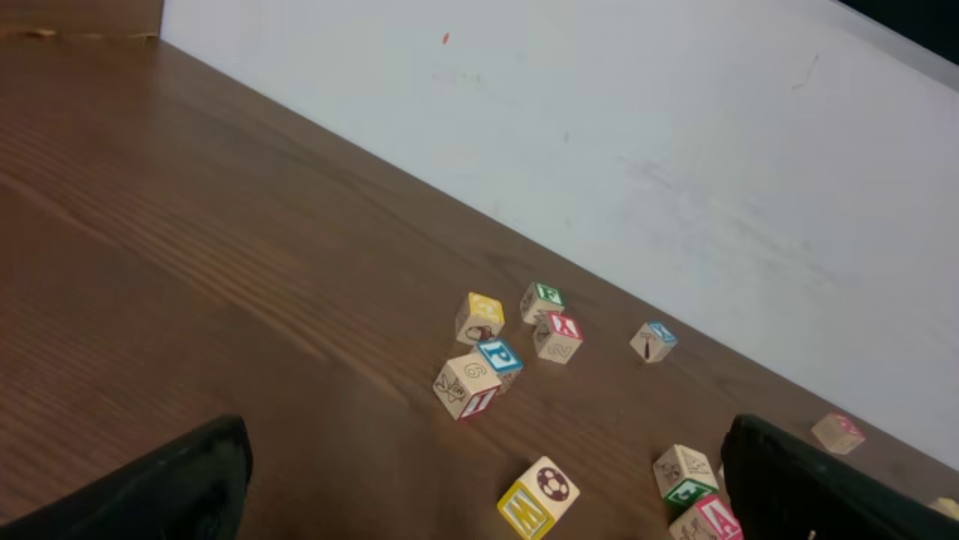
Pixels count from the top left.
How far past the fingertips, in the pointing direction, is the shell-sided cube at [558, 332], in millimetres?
281 mm or so.
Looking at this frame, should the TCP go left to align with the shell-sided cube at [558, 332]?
no
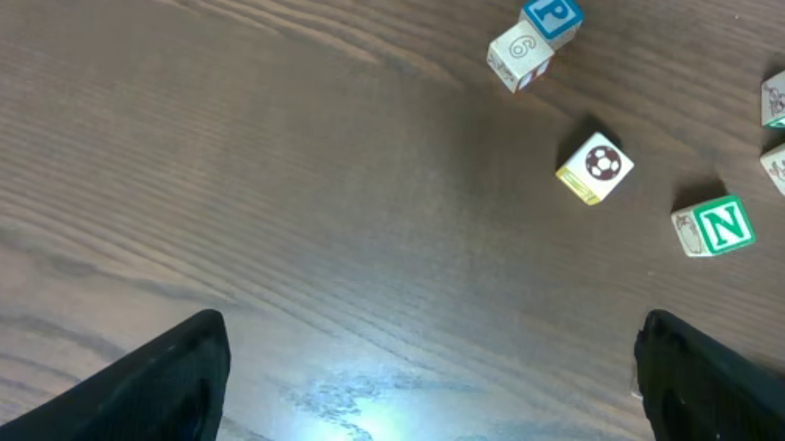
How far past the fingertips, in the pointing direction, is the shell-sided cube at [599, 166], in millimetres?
200 mm or so.
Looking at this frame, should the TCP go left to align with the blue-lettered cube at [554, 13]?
no
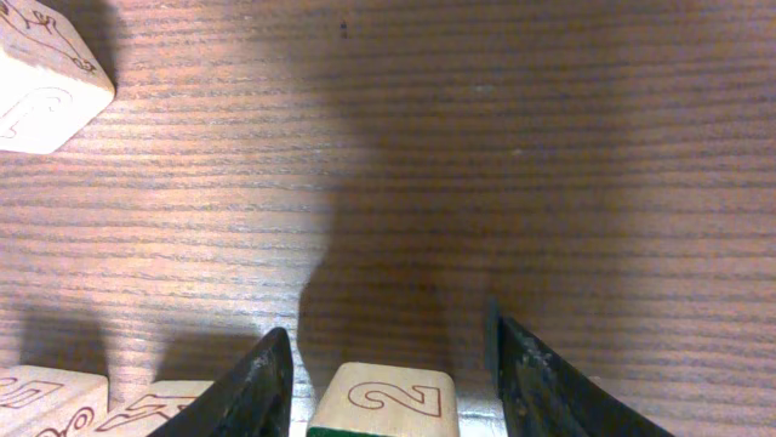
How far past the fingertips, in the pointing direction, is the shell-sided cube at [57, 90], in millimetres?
26 mm or so.
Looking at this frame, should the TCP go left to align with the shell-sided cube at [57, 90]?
yes
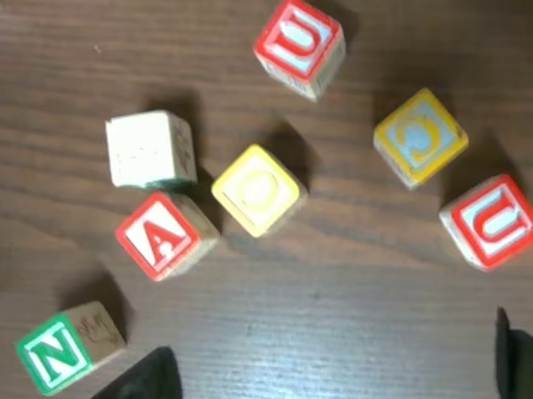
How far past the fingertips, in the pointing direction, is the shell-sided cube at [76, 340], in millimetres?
91 mm or so.
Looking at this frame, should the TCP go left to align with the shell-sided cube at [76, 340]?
yes
